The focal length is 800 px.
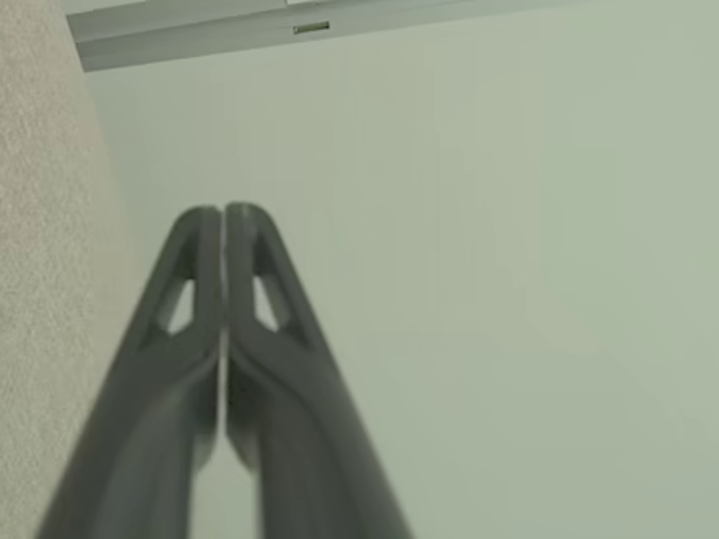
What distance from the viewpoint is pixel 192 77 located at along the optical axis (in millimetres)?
773

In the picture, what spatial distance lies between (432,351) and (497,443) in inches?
7.30

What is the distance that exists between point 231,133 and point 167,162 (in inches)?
3.12

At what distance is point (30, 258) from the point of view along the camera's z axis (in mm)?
316

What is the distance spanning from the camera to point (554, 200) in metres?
0.87

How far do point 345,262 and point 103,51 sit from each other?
0.36 meters

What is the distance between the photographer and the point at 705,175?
857 mm

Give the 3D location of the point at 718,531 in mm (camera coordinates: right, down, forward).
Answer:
(484, 353, 1230)

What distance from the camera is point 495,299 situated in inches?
37.90

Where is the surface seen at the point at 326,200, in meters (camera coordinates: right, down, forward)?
(-0.033, -0.078, 0.871)

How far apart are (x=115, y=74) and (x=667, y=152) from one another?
0.55m

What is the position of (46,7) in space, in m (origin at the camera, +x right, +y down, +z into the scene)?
(-0.157, -0.135, 0.375)

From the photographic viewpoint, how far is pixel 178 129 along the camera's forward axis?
2.659ft

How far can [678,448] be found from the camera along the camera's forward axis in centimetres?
112.2

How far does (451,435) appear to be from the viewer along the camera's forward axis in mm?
1111

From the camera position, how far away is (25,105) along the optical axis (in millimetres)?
322
